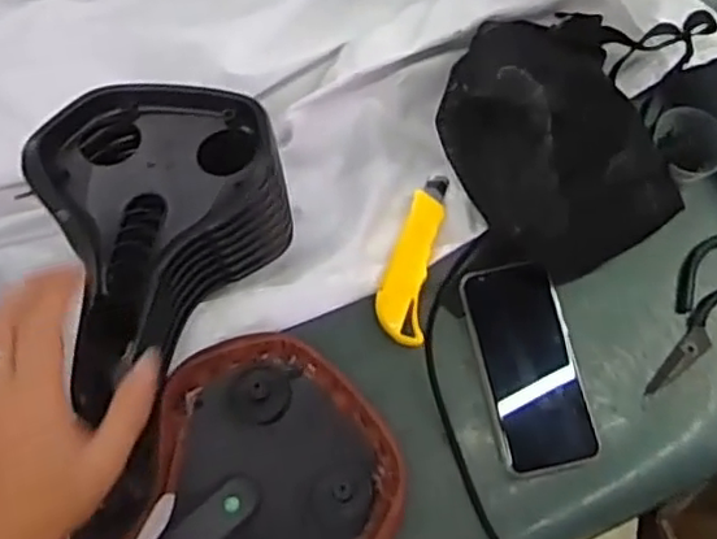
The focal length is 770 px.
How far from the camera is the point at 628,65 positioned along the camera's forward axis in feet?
2.231

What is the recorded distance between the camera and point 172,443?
548mm

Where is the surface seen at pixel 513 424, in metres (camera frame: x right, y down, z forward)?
(0.122, 0.121, 0.610)

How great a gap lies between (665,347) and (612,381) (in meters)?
0.055

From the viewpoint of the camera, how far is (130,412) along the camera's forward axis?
1.499 feet

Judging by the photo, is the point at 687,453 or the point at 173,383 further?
the point at 687,453

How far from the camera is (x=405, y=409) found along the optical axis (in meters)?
0.615

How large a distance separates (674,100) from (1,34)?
0.611 m

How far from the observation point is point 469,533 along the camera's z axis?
1.919ft

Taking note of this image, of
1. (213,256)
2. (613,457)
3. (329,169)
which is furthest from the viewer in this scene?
(329,169)

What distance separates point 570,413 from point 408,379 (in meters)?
0.130

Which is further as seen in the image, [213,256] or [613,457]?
[613,457]

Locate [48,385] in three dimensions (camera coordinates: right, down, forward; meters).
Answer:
(-0.170, 0.063, 0.432)

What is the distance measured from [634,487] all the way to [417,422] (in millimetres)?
174

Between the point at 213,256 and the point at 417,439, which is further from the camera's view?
the point at 417,439

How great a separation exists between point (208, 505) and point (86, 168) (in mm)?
256

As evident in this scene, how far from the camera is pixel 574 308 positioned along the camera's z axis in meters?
0.637

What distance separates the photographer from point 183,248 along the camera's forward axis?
0.518 m

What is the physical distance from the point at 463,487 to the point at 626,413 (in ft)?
0.482

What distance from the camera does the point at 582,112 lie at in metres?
0.589

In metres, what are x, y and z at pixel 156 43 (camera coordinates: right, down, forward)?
(-0.182, -0.204, 0.683)

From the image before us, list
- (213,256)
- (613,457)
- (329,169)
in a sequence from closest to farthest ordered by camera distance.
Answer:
1. (213,256)
2. (613,457)
3. (329,169)

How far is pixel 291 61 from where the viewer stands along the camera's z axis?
662mm
